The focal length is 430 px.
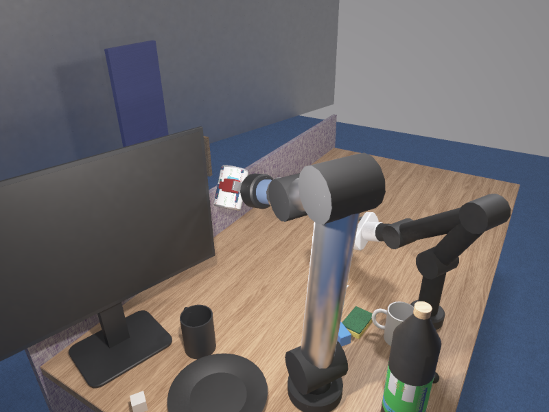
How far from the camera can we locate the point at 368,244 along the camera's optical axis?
1.508m

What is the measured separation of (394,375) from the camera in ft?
2.739

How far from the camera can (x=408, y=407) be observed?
2.783 feet

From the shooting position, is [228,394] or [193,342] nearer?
[228,394]

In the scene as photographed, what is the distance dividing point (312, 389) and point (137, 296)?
628mm

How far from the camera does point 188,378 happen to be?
101.5 centimetres

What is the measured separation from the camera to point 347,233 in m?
0.705

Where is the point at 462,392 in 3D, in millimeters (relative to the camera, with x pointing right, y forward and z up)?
(875, 2021, -869)

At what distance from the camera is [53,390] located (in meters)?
1.118

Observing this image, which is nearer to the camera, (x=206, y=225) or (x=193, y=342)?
(x=193, y=342)

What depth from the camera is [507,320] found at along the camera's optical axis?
2425 mm

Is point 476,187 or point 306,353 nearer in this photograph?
point 306,353

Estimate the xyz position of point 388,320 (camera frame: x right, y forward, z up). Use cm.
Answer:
(28.6, 108.4, -28.6)

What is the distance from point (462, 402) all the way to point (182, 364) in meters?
1.503

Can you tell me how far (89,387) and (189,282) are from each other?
0.415 m

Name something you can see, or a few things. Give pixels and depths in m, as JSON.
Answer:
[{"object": "sponge", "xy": [357, 321], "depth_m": 1.150}, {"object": "cube", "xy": [138, 402], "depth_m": 0.938}, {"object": "monitor", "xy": [101, 248], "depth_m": 0.973}, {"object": "can", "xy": [228, 197], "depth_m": 1.115}]

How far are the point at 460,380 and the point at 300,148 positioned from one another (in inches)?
47.92

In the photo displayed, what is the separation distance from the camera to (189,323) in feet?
3.634
